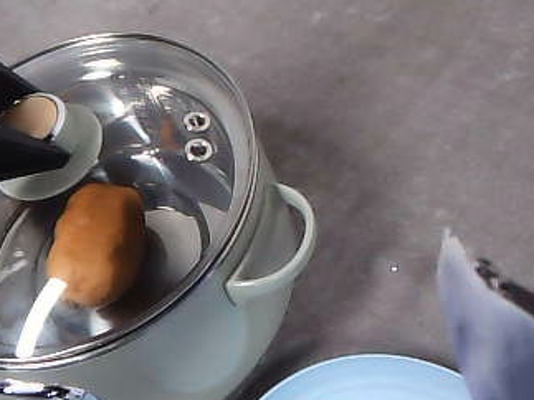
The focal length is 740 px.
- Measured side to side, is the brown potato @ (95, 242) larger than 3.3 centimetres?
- yes
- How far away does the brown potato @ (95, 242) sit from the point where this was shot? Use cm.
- 47.2 centimetres
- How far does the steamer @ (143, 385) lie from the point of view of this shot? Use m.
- 0.415 metres
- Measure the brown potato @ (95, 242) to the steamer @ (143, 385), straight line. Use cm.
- 9.7 centimetres
